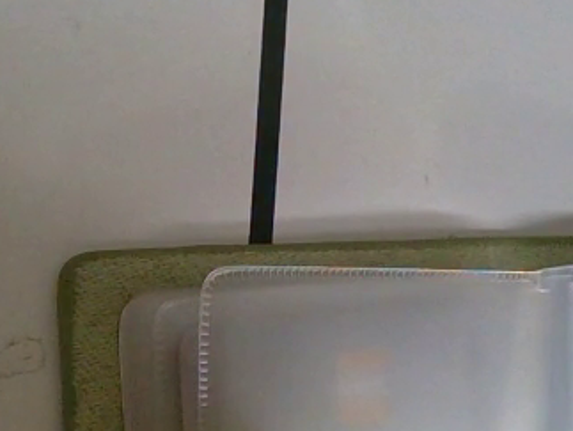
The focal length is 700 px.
Query: I'd like the distance from the camera to the spot at pixel x=321, y=128. Measure in centimetres.
Result: Approximately 10.8 centimetres.
Query: Would you say the spot at pixel x=327, y=337 lies more than 15 centimetres from where the camera is? Yes or no?
Result: No.
Query: I'd like the distance from the camera to the spot at pixel x=419, y=215. Measure in centimetres.
Result: Approximately 11.8 centimetres.
Query: Tell me how far into the scene the spot at pixel x=254, y=132 sits, measured from the camera. Measure in centimetres.
Result: Approximately 10.2 centimetres.
Query: What distance separates the spot at pixel x=520, y=410 from the spot at pixel x=254, y=132, in centimetres?
Result: Approximately 6.4 centimetres.
